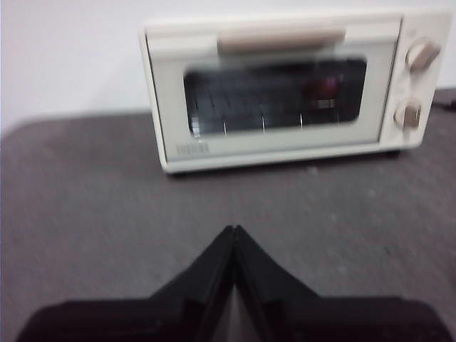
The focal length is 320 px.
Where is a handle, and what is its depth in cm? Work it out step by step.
Location: (231, 43)
Edges: (217, 43), (343, 39)
Span in the image = sqrt((343 - 217)**2 + (43 - 39)**2) = 126 px
Actual span ~ 13.7 cm
Depth = focal length * actual span / span in the image = 320 * 13.7 / 126 = 34.8 cm
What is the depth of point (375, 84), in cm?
40.5
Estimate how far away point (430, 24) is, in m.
0.38
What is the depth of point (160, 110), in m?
0.38
